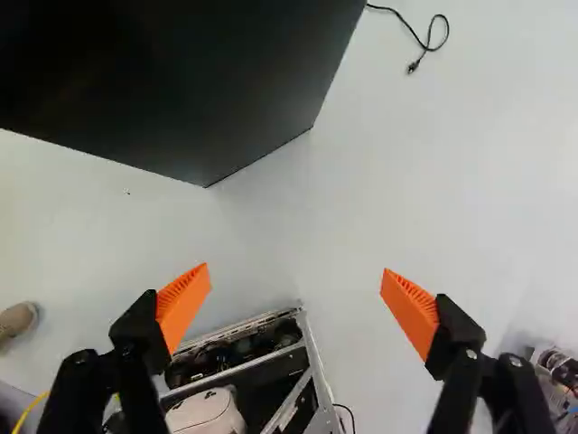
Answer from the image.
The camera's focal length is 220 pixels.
Determine whether the spot at pixel (109, 321) is located at a distance greater than 0.36 m from the camera. Answer yes or no.
yes

Determine whether the spot at pixel (508, 364) is located at a distance greater than 0.07 m from the camera. Answer yes or no.
yes

Determine whether the spot at pixel (359, 101) is located at a distance greater than 1.2 m from the camera. Answer yes or no.
no

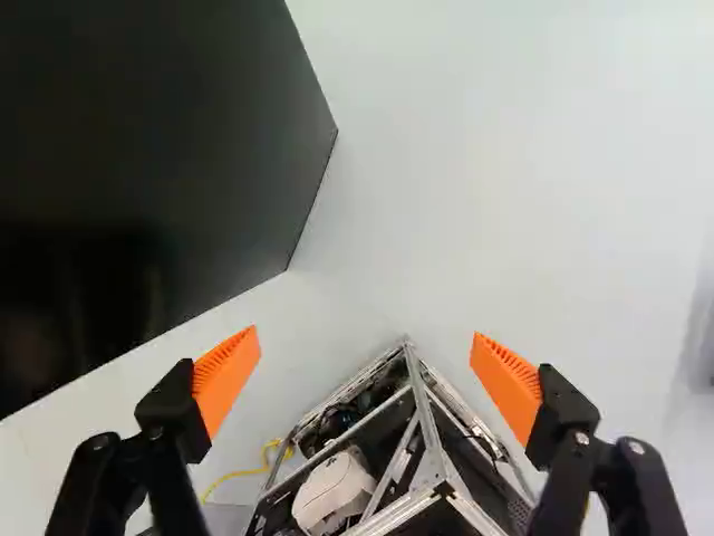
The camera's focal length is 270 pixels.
Determine whether the spot at pixel (441, 337) is located at a distance greater than 1.3 m from the camera. Answer yes or no.
no

Determine whether the spot at pixel (379, 290) is located at a distance greater than 0.5 m from the camera. Answer yes or no.
yes

Determine whether the spot at pixel (595, 188) is located at a distance greater than 0.5 m from the camera. Answer yes or no.
yes

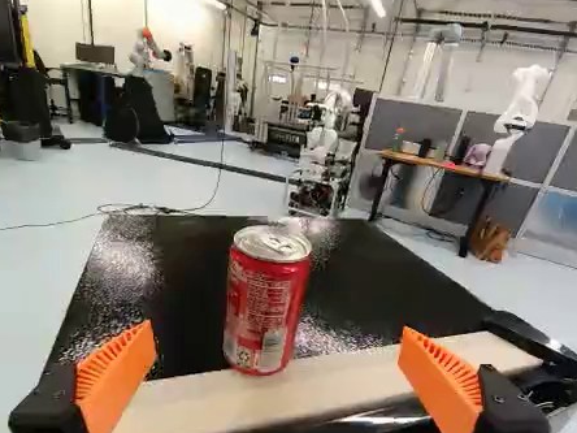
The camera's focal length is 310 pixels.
Determine whether the spot at pixel (269, 420) is located at a distance greater than 0.09 m from the camera. Answer yes or no.
yes

Determine whether the spot at pixel (460, 176) is located at a distance greater than 8 m from the camera. Answer yes or no.
no

Determine whether the spot at pixel (430, 211) is located at a distance greater than 7.6 m from the camera. Answer yes or no.
no

